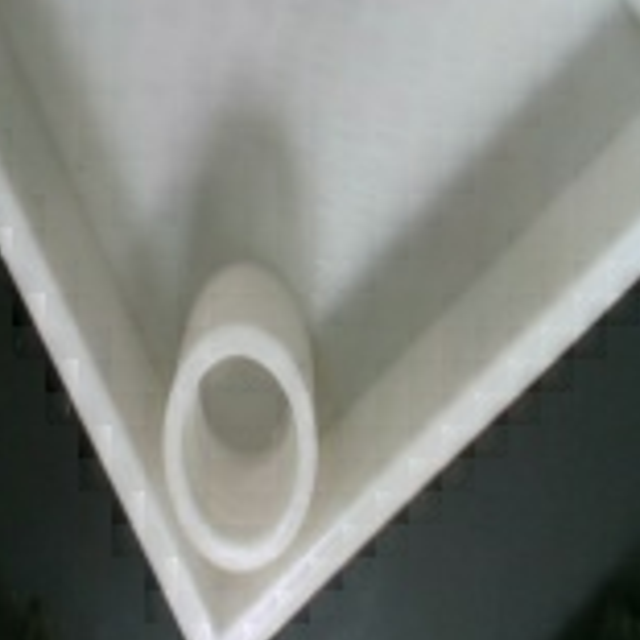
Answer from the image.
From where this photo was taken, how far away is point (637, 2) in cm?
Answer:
14.3 centimeters
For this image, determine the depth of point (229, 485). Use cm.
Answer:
15.1 centimeters
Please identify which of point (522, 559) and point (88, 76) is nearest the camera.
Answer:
point (88, 76)
